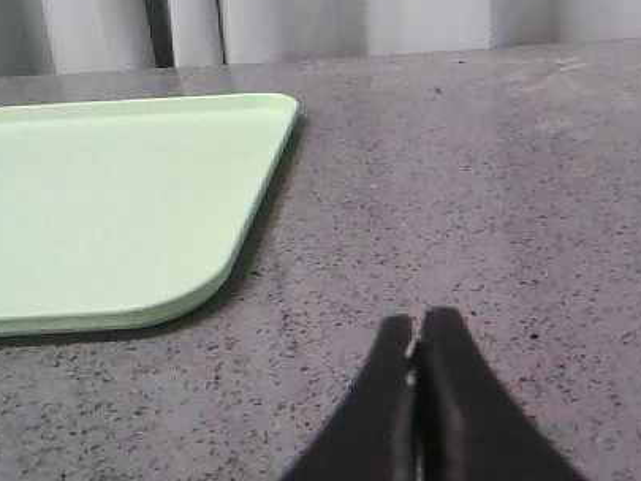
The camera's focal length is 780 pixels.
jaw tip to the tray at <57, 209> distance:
0.348 m
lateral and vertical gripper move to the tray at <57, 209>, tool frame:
left by 0.192 m and down by 0.097 m
